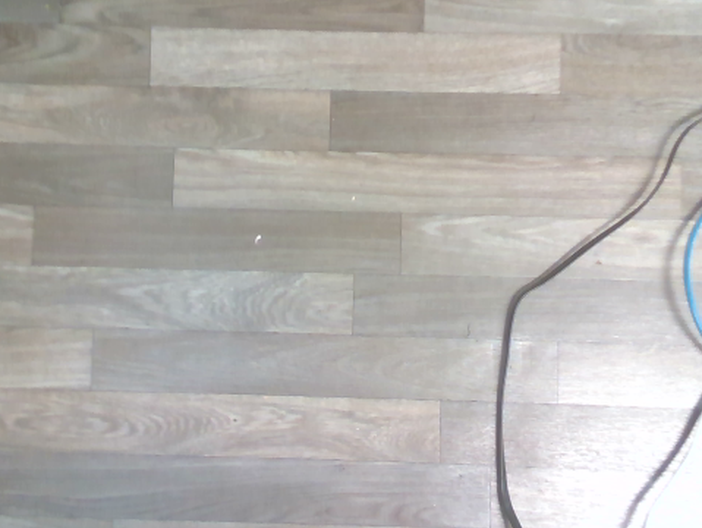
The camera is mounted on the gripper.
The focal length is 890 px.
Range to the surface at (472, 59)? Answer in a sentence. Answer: It's roughly 0.967 m from the lens.
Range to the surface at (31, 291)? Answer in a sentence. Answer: It's roughly 0.954 m from the lens.
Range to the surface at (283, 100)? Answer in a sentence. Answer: It's roughly 0.963 m from the lens.
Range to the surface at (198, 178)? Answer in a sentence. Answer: It's roughly 0.960 m from the lens.
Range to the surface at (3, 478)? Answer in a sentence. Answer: It's roughly 0.950 m from the lens.
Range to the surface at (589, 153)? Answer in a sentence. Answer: It's roughly 0.967 m from the lens.
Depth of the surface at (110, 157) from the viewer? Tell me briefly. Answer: Somewhere near 0.959 m.
